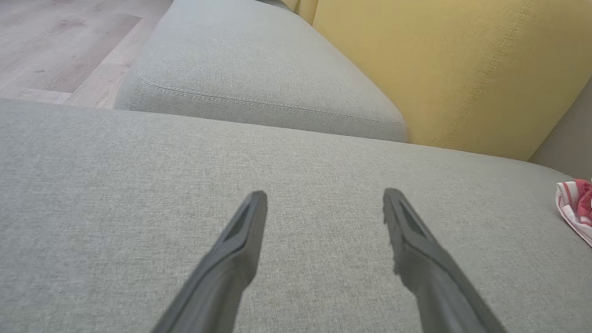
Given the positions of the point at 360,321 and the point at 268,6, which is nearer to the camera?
the point at 360,321

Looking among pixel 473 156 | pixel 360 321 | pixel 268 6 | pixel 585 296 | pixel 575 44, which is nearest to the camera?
pixel 360 321

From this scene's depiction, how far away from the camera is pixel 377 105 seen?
24.62 inches

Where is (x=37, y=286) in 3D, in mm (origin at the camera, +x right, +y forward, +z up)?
(-128, 151, -60)

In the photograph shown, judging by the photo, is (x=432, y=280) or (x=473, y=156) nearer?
(x=432, y=280)

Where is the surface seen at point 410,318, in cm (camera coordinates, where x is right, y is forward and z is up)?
(7.1, 17.5, -9.4)

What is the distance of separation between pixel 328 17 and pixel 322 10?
113 mm

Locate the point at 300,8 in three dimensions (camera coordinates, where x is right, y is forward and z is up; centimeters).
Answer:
(2.5, 162.8, 86.1)

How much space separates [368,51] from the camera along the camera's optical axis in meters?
0.906

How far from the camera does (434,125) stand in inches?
24.67

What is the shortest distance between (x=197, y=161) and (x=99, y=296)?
0.132m

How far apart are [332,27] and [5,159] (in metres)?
1.196

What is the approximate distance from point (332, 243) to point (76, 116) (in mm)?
279

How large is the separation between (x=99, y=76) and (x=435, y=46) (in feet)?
3.863

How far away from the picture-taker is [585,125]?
59.3 cm

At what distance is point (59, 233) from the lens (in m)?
0.178

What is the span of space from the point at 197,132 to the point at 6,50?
54.51 inches

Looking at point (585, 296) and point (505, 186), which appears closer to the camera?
point (585, 296)

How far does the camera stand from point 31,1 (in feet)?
5.741

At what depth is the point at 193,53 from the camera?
1.853 ft

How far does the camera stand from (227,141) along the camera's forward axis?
1.026 feet

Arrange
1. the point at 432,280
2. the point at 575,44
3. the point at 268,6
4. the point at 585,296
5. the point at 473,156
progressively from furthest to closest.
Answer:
the point at 268,6, the point at 575,44, the point at 473,156, the point at 585,296, the point at 432,280

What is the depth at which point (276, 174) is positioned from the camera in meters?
0.272
